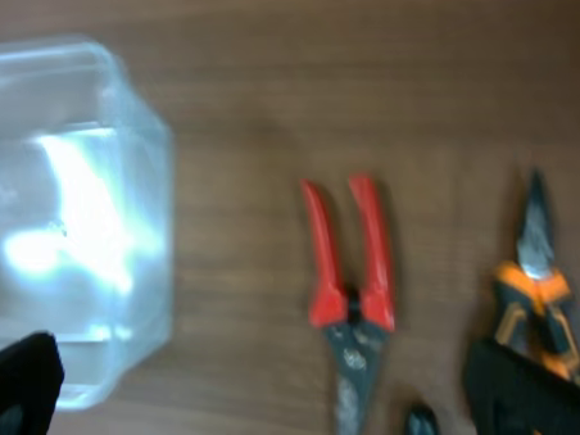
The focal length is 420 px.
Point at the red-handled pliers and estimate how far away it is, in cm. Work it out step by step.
Position in the image: (353, 317)
Edges: (311, 307), (392, 302)
Size in pixels = sqrt((392 - 311)^2 + (307 - 302)^2) = 81 px
True size ≈ 4.9 cm
Depth = focal length * true size / size in pixels = 420 * 4.9 / 81 = 25.4 cm
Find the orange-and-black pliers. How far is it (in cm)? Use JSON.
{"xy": [533, 294], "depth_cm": 23.6}
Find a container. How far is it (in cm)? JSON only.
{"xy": [14, 164], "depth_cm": 32.3}
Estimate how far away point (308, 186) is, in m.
0.28
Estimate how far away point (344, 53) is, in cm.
29.3
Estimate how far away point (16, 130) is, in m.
0.33
